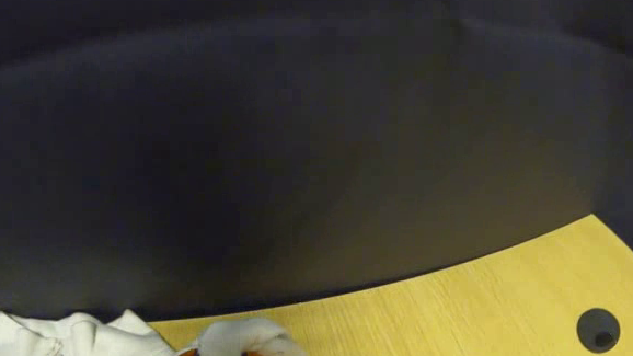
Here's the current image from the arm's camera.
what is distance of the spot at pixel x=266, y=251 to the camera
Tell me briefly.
The spot at pixel x=266, y=251 has a depth from the camera of 8.1 in.
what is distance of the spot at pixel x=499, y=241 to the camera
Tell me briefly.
The spot at pixel x=499, y=241 has a depth from the camera of 11.9 in.
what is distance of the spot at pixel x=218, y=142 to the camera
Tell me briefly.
The spot at pixel x=218, y=142 has a depth from the camera of 5.4 in.
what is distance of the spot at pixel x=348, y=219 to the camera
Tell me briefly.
The spot at pixel x=348, y=219 has a depth from the camera of 8.0 in.
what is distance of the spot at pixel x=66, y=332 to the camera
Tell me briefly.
The spot at pixel x=66, y=332 has a depth from the camera of 8.5 in.
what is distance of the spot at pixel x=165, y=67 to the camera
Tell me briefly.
The spot at pixel x=165, y=67 has a depth from the camera of 4.2 in.
